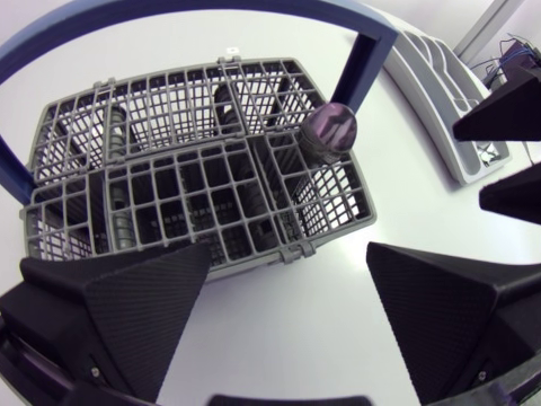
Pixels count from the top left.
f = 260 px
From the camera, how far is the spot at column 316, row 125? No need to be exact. 140 mm
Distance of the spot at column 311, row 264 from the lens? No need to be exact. 255 mm
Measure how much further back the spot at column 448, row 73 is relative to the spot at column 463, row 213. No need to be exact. 156 mm
